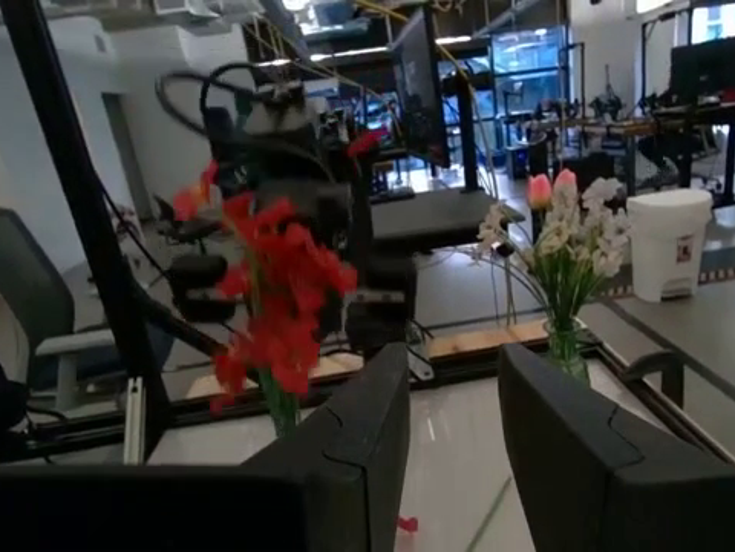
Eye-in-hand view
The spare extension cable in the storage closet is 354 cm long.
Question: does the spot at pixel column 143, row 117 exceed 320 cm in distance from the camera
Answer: yep

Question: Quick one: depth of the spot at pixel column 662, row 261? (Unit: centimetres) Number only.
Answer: 282

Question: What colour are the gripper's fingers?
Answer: The gripper's fingers are black.

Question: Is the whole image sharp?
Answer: No, parts of it are blurry, including the flowers on the left.

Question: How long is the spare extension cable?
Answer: The spare extension cable is 354 cm long.

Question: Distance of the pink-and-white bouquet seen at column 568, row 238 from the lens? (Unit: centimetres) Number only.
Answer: 58

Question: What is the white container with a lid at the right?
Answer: It looks like a small trash bin.

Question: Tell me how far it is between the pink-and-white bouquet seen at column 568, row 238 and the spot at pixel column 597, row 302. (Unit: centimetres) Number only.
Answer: 277

